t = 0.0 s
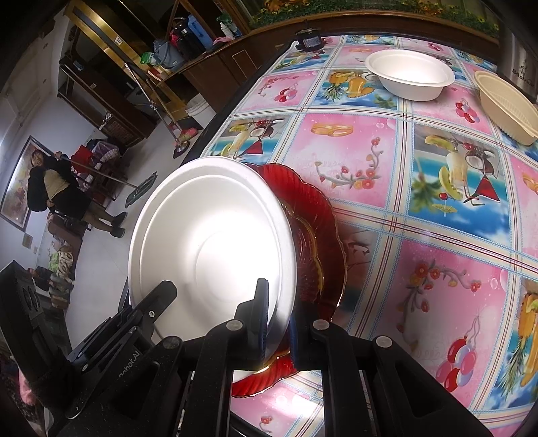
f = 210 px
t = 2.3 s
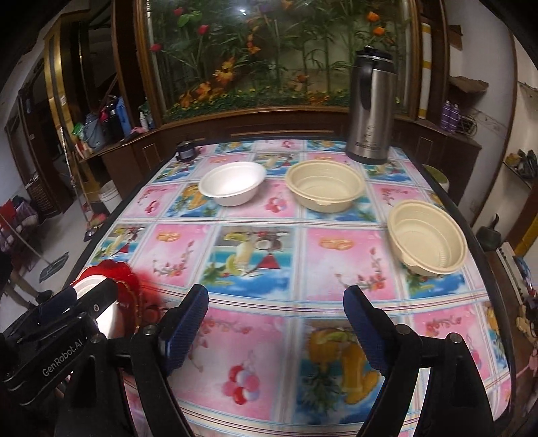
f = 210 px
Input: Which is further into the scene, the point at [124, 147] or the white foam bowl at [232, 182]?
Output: I'd go with the point at [124, 147].
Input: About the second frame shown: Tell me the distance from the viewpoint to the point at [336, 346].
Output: Around 19.8 cm.
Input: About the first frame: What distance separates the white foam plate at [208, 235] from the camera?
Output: About 17.6 cm from the camera.
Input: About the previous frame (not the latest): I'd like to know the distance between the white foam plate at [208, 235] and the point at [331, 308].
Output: Around 11.7 cm.
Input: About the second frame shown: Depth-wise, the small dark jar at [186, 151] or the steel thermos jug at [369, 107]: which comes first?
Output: That would be the steel thermos jug.
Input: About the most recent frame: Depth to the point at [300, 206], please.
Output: Approximately 37.2 cm.
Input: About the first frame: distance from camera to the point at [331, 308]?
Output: Close to 12.7 cm.
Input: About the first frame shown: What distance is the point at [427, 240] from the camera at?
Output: The camera is 14.0 cm from the point at [427, 240].
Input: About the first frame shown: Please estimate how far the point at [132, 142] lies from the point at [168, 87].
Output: My estimate is 240.3 cm.
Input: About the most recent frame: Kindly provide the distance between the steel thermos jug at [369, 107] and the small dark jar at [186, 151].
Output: Just about 52.5 cm.
